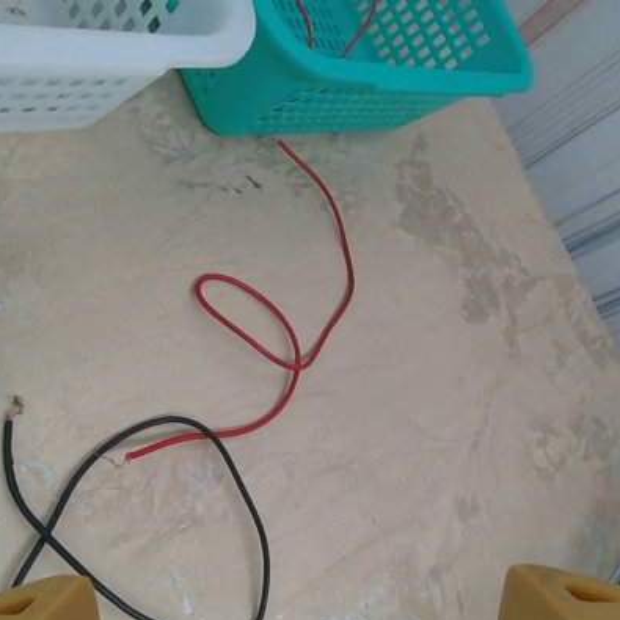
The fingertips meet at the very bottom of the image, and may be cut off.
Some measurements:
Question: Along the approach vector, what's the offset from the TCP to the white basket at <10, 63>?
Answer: About 14.6 centimeters

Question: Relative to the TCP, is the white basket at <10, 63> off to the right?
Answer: Nope

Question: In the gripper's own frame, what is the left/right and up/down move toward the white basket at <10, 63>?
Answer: Left by 9.0 centimeters, up by 7.6 centimeters

